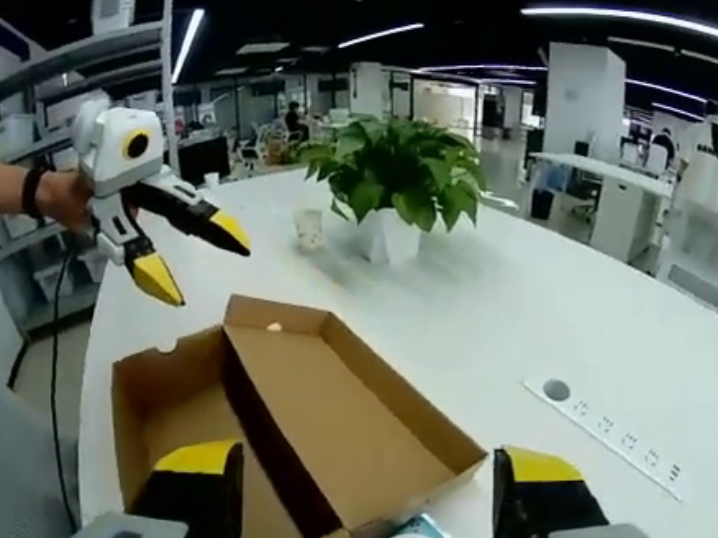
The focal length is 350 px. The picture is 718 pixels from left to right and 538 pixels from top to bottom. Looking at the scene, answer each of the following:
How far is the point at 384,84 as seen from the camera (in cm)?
581.2

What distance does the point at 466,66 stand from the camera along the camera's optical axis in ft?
17.254

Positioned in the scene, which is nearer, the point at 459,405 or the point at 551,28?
the point at 459,405

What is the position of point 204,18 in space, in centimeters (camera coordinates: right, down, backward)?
(-208.0, -337.8, -338.6)

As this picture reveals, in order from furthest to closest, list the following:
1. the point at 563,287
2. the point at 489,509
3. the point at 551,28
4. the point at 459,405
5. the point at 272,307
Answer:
1. the point at 551,28
2. the point at 563,287
3. the point at 272,307
4. the point at 459,405
5. the point at 489,509

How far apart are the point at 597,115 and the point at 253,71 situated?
5742 millimetres

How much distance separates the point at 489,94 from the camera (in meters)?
5.329

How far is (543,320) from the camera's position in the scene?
53.3 cm

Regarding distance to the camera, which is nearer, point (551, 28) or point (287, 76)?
point (551, 28)

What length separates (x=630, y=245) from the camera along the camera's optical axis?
224.0cm

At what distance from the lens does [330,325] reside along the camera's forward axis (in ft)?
1.572

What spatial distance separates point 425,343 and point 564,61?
17.594ft

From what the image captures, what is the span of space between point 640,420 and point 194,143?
2755 millimetres

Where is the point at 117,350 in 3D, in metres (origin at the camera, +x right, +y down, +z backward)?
(-0.412, 0.131, -0.471)

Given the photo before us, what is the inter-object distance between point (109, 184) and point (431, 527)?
38.2cm

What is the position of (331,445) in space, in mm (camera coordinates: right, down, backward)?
(-24, 151, -269)

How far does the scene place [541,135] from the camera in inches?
176.12

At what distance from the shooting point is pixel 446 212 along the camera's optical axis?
0.658 metres

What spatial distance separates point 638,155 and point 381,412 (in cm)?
519.3

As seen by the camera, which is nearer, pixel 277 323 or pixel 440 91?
pixel 277 323

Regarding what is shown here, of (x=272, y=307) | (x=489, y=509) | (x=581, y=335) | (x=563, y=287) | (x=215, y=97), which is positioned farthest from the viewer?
(x=215, y=97)

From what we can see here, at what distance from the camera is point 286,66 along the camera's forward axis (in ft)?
18.198

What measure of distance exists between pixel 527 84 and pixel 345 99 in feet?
11.028
